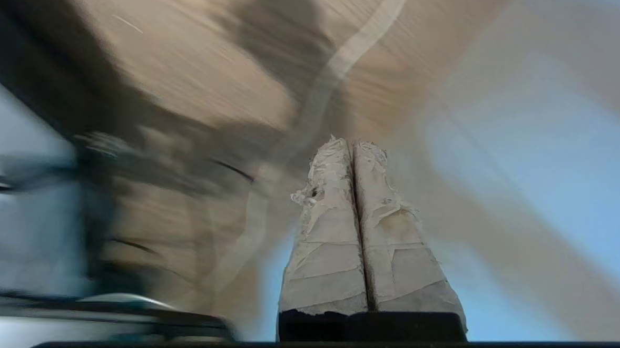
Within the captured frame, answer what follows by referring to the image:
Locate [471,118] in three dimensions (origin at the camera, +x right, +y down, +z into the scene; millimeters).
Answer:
(289, -101, 594)

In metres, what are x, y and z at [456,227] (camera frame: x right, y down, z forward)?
(0.247, 0.090, 0.560)

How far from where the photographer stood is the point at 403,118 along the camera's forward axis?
72.2 centimetres

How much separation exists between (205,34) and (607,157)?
602 millimetres

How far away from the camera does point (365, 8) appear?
56.4cm

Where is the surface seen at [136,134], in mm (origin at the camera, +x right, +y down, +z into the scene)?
(-322, -73, 630)

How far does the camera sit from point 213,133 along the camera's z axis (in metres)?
0.661

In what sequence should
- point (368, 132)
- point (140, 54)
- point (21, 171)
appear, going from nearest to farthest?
point (21, 171)
point (140, 54)
point (368, 132)

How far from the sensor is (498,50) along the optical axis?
23.16 inches

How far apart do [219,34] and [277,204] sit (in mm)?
407

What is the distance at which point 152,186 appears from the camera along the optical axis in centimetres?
71.2

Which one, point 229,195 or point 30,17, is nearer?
point 30,17

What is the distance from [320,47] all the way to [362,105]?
0.503 feet

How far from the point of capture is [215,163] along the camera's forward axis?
707 millimetres

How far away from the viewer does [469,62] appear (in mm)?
634

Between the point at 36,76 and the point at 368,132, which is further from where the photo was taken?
the point at 368,132

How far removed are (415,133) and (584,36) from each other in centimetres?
31.1

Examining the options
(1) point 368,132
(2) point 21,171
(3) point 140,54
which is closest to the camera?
(2) point 21,171

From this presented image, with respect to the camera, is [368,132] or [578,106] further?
[368,132]

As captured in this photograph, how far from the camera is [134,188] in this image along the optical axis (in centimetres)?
70.5

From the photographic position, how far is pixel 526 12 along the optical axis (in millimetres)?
565

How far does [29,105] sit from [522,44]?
0.694 m

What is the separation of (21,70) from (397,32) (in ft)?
1.779
